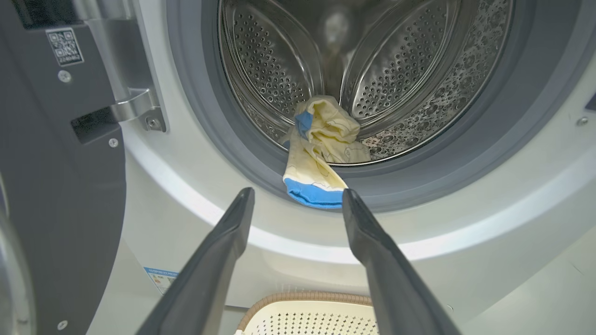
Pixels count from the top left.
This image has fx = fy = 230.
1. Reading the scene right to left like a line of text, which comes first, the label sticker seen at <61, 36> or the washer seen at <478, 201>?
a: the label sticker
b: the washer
b
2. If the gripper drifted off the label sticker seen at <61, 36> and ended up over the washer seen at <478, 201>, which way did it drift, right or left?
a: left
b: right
b
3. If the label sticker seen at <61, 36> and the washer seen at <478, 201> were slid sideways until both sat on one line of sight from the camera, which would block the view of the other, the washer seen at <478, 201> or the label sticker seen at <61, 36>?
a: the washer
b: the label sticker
b
